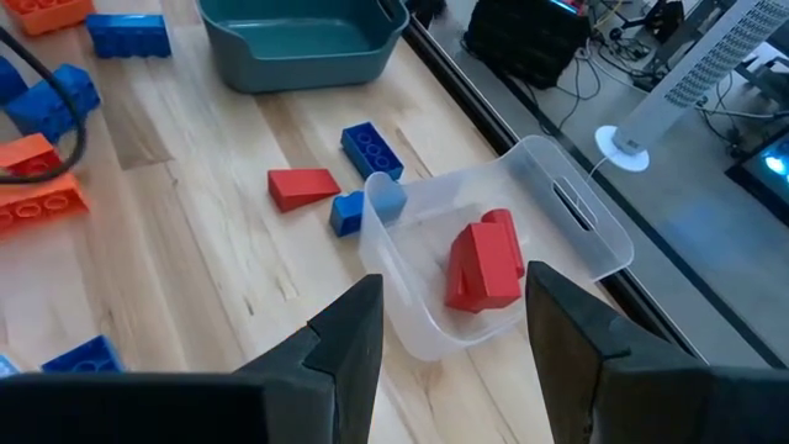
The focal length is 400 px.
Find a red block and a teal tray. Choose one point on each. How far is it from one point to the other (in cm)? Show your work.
Red block: at (300, 186), depth ≈ 34.8 cm
Teal tray: at (289, 43), depth ≈ 47.2 cm
Offset across the image ≈ 18.6 cm
Depth offset = 47.2 − 34.8 = 12.4 cm
Straight-line distance = √(offset across the image² + depth offset²) = √(18.6² + 12.4²) = 22.4 cm
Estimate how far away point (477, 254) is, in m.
0.297
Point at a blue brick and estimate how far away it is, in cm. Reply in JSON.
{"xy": [127, 36], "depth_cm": 38.3}
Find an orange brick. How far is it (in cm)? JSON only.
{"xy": [33, 204], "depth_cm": 28.1}
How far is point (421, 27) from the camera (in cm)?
53.8
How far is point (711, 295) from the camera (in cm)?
161.9
